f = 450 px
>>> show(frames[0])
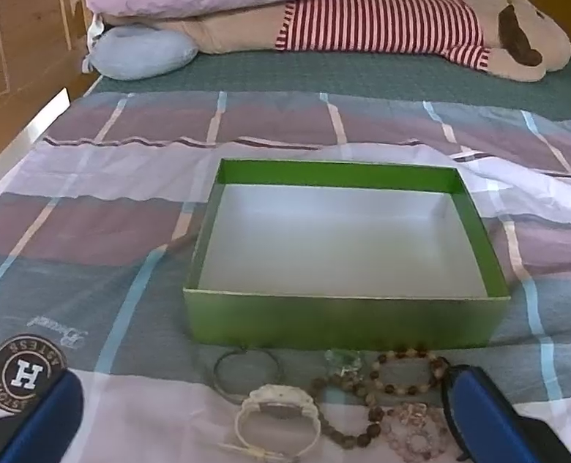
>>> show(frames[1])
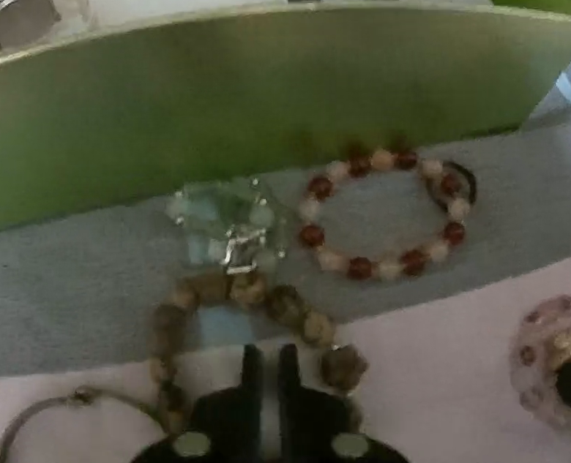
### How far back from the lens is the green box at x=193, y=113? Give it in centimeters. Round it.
12 cm

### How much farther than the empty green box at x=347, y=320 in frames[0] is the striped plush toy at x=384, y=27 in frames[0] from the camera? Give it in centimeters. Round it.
67 cm

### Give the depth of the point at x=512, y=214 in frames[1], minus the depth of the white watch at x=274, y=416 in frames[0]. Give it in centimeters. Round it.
-18 cm

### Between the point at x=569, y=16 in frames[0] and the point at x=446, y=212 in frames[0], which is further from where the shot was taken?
The point at x=569, y=16 in frames[0]

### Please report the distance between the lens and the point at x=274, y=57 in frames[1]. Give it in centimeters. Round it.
11 cm

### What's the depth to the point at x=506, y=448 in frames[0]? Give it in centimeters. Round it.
8 cm

